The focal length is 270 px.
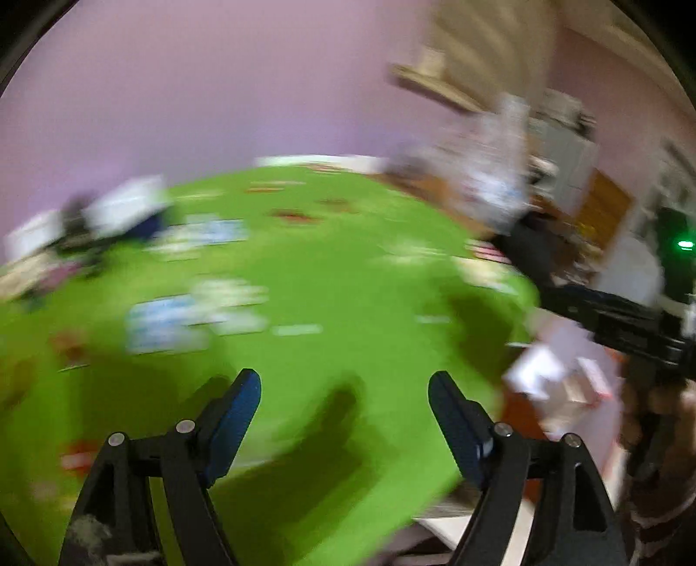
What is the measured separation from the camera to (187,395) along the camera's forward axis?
0.134 metres

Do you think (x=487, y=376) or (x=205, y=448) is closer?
(x=205, y=448)

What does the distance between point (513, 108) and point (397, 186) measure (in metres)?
0.415

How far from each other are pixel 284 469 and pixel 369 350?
99 millimetres

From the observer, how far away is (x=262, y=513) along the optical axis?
0.099m

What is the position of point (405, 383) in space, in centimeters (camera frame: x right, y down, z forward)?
(4.2, 5.6, 17.2)

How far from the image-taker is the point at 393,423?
150mm

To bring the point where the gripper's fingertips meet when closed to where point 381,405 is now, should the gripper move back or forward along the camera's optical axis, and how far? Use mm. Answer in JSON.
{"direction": "forward", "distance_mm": 27}

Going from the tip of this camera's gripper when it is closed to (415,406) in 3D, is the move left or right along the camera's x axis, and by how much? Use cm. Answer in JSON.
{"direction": "right", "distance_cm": 4.6}

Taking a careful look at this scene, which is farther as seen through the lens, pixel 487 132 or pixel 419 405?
pixel 487 132

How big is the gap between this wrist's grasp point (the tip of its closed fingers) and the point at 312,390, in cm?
3.8

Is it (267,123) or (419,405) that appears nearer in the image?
(419,405)

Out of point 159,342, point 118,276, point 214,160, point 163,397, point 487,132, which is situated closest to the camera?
point 163,397

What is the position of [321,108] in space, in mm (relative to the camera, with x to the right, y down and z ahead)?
(-41, -355, 405)

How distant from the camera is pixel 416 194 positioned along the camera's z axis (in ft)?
1.830

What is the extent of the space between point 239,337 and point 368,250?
162 millimetres

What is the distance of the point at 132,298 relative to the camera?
171 mm

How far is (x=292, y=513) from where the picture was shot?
102 mm

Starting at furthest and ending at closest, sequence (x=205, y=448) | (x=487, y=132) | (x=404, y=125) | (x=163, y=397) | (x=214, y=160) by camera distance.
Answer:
(x=404, y=125) > (x=487, y=132) > (x=214, y=160) > (x=163, y=397) > (x=205, y=448)

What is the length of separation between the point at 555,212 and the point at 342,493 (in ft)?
6.497

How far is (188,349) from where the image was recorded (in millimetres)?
156

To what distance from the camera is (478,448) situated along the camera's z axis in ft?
0.212

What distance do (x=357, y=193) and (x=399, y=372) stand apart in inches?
11.53

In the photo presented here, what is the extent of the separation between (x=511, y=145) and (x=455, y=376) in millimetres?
635

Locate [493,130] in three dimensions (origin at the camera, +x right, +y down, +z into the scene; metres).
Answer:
(0.371, -0.421, 0.492)

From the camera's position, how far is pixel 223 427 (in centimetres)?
7.5

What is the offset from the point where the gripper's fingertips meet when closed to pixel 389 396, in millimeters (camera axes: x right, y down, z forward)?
(30, 27, 32)
